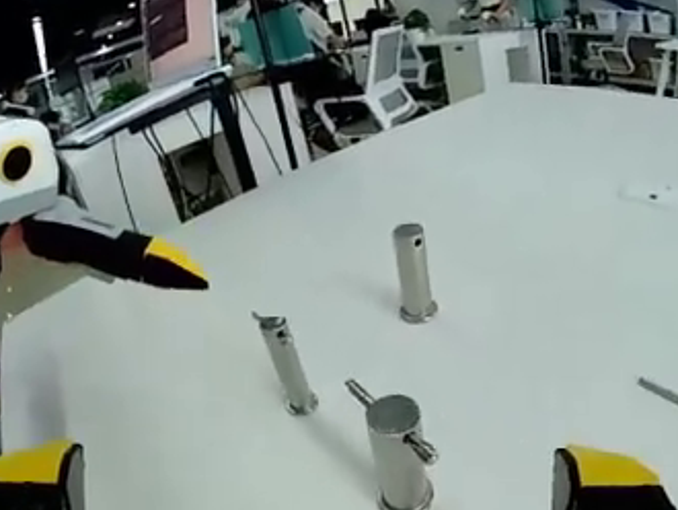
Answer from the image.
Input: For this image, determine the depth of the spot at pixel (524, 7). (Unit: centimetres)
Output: 338.2 cm from the camera.
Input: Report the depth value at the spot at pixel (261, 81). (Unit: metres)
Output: Roughly 2.051 m.
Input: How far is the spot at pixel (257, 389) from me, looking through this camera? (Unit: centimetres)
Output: 26.2 cm or so.
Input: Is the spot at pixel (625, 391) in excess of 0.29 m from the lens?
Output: No.
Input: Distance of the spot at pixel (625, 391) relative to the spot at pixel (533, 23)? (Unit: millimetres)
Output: About 4218 mm apart.
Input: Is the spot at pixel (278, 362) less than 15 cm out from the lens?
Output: No.
